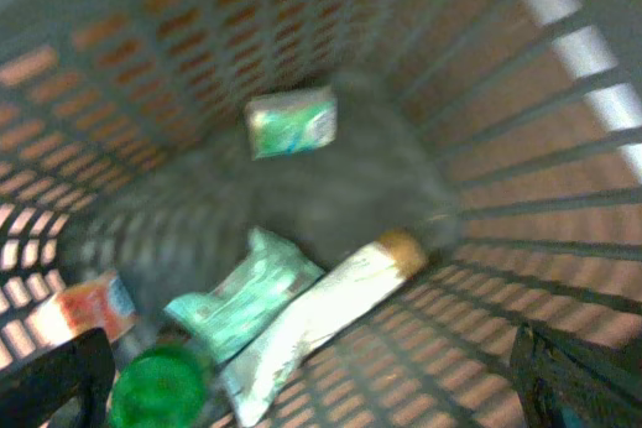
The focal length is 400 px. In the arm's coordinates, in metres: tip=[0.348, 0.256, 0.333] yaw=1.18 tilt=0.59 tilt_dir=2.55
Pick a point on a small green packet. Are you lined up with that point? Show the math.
Small green packet: pixel (291, 116)
Where the gripper would land: (274, 280)
Gap right in the picture ≈ 0.012 m
Gap up in the picture ≈ 0.148 m
Picture right, in the arm's axes = (cos(yaw), sin(yaw)) = (cos(1.18), sin(1.18)) = (0.381, 0.925)
Picture up, in the arm's axes = (-sin(yaw), cos(yaw)) = (-0.925, 0.381)
Move = gap right × picture right + gap up × picture up = 0.012 × (0.381, 0.925) + 0.148 × (-0.925, 0.381) = (-0.132, 0.067) m
Target = tip + move = (0.348, 0.256) + (-0.132, 0.067) = (0.216, 0.323) m
Distance to move = √((-0.132)² + 0.067²) = 0.148 m
Lined up (within 0.02 m)? 0.148 ≥ 0.02, so no
